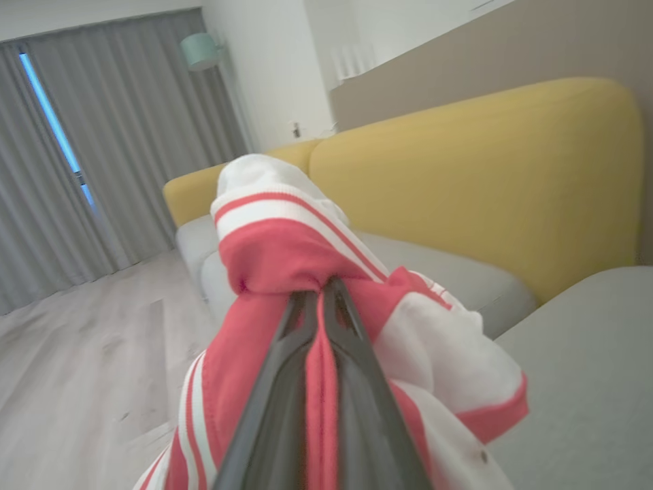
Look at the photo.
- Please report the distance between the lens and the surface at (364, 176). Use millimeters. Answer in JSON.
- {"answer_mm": 1156}
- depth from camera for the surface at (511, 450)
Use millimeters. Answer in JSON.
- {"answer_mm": 310}
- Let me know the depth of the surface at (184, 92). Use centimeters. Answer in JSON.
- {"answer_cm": 310.7}
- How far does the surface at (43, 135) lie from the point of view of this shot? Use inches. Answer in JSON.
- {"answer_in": 105.1}
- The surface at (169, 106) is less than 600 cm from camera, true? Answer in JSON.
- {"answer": true}
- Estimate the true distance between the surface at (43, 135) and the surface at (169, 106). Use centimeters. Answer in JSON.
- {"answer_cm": 104.9}
